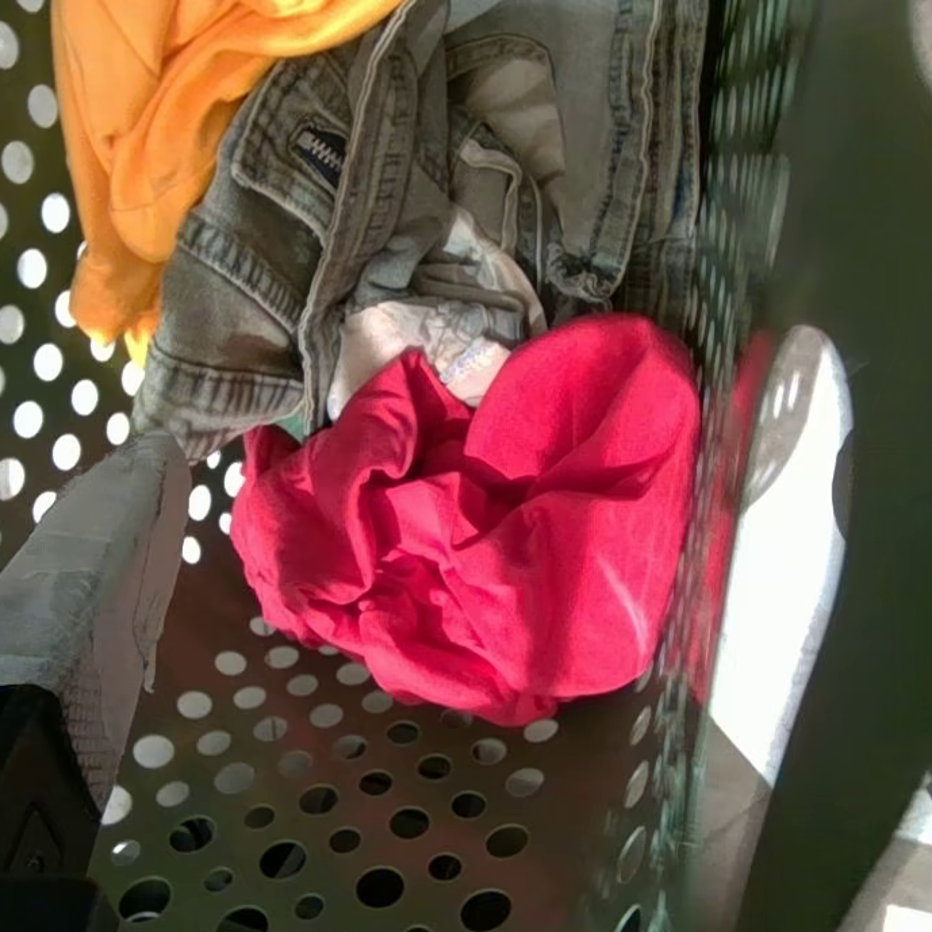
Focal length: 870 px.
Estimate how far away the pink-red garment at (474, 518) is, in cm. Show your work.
True size ≈ 13.5 cm
Edges: (451, 394), (513, 723)
Apparent size = √((513 − 451)² + (723 − 394)²) = 335 px
Depth = focal length × true size ÷ apparent size = 870 × 13.5 ÷ 335 = 35.1 cm
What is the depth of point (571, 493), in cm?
32.1
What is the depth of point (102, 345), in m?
0.35
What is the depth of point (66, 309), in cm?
34.0
